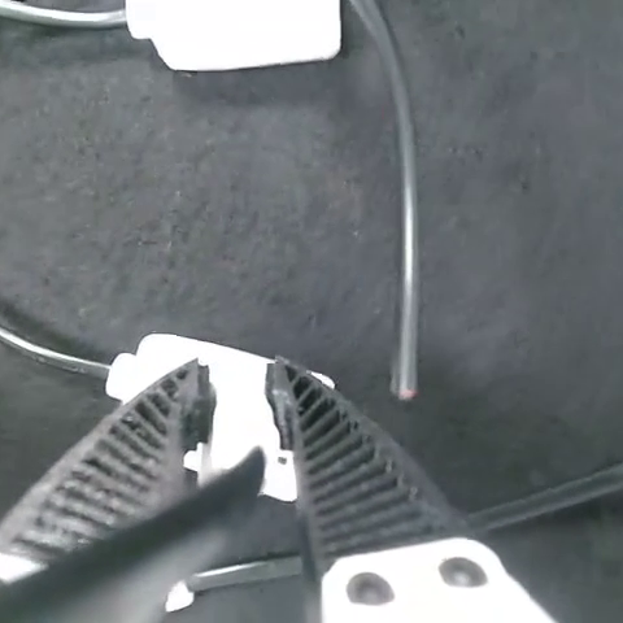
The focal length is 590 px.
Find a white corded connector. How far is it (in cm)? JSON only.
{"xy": [197, 35], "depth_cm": 15.0}
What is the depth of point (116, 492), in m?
0.091
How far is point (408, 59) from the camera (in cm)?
15.2
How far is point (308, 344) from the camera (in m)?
0.153
